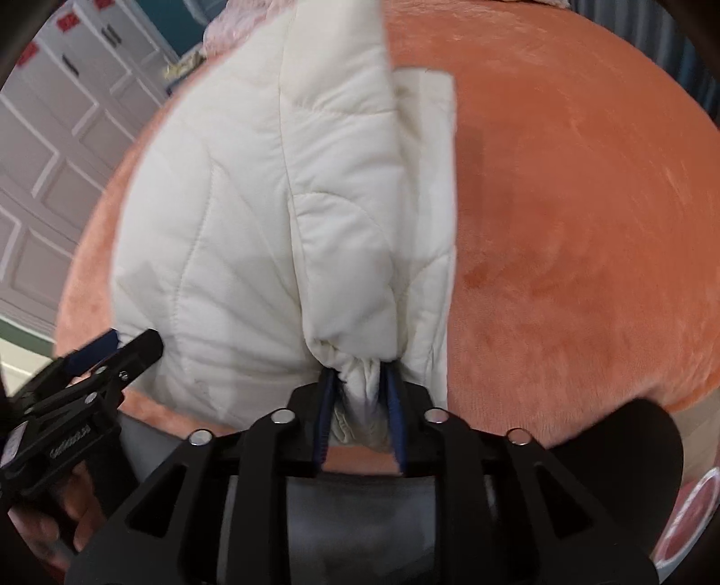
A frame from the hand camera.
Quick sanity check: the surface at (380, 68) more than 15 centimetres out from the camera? no
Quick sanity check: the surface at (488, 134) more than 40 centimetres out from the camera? no
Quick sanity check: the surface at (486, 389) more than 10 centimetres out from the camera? yes
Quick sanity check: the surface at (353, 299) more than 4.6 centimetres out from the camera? yes
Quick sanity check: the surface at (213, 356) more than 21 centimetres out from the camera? no
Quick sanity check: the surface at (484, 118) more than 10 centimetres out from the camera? yes
